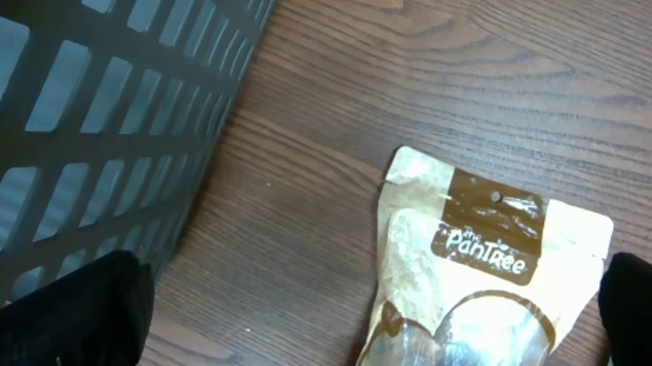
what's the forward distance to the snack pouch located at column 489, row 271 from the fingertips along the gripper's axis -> The forward offset of the snack pouch located at column 489, row 271 from the gripper's fingertips along the gripper's axis is 154 millimeters.
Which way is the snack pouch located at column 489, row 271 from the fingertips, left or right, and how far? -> To line the gripper up with the snack pouch located at column 489, row 271, it needs to move 87 millimeters right.
